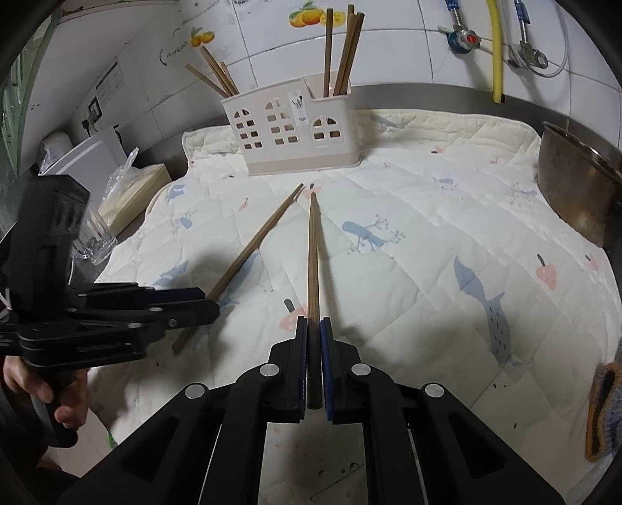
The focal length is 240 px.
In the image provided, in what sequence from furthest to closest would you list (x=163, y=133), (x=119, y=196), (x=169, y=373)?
(x=163, y=133) > (x=119, y=196) > (x=169, y=373)

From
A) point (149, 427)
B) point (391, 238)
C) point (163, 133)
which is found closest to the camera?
point (149, 427)

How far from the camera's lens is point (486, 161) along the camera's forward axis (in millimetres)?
273

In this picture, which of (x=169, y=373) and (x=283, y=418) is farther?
(x=169, y=373)

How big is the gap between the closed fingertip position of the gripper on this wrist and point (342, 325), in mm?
28

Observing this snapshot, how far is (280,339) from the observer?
15.1cm

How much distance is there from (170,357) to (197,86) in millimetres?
545

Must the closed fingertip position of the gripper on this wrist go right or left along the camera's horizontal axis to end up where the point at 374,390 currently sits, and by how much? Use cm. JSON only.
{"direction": "right", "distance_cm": 2.0}

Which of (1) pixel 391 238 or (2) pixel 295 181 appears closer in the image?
(1) pixel 391 238

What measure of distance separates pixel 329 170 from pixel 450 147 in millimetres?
209

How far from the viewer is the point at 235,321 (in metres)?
0.169

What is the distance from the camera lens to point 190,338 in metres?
0.164

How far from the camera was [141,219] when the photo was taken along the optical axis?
16.62 inches

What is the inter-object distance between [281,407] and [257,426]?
11mm

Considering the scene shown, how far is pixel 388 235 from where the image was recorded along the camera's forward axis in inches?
7.85

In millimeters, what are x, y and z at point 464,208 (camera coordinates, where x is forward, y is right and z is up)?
(205, 159, 57)

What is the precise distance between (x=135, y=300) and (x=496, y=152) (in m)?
0.513

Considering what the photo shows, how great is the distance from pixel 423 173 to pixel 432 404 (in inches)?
11.39

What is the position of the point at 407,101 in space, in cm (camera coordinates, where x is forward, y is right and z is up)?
(30.8, 16.2, 27.1)

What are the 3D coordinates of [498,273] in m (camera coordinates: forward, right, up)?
(0.142, 0.145, -0.007)

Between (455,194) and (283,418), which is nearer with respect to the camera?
(283,418)

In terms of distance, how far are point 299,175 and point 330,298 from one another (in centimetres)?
22.7

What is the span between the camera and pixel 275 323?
0.161 metres

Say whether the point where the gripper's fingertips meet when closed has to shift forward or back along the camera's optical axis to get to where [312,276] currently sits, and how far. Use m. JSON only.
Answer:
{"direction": "forward", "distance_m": 0.042}

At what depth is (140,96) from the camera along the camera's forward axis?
0.402 metres

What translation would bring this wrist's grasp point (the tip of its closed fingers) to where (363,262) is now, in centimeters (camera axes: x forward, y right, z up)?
(5.5, 4.1, 3.8)

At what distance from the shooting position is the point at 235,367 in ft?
0.462
